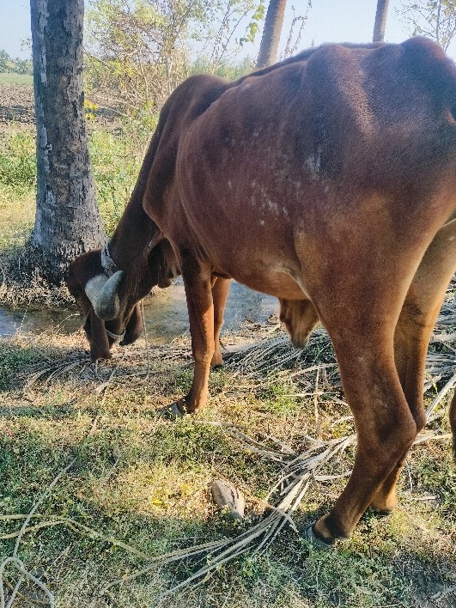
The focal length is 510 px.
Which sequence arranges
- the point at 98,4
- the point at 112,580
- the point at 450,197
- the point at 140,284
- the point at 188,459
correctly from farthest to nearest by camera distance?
the point at 98,4 > the point at 140,284 > the point at 188,459 > the point at 112,580 > the point at 450,197

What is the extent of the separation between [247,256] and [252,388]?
5.22 feet

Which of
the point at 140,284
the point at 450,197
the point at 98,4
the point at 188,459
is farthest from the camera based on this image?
the point at 98,4

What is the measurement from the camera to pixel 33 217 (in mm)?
7597

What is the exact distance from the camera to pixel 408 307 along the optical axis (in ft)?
8.06

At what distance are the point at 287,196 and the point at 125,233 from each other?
194 cm

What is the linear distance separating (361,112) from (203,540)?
7.07ft

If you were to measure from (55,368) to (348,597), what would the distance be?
9.28ft

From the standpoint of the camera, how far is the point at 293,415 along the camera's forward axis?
11.9ft

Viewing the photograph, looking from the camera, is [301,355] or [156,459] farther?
[301,355]

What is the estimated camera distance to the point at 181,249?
3292 mm

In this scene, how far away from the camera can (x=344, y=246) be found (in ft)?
6.76

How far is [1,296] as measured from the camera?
18.3ft

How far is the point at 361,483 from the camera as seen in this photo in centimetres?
243

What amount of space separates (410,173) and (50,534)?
7.87 ft

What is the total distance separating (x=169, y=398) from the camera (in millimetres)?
3851

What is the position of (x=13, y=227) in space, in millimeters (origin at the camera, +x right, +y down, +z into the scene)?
(-3043, -1088, 7163)

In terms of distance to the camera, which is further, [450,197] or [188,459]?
[188,459]

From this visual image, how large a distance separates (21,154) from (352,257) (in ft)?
30.4

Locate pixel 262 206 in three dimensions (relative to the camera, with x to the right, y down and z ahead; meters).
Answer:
(0.16, -0.46, 2.39)

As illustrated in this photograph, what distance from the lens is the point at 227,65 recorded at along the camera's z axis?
9.68 meters

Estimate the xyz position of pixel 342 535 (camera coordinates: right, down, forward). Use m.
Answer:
(0.58, 1.18, 2.56)

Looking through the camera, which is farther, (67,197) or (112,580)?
(67,197)
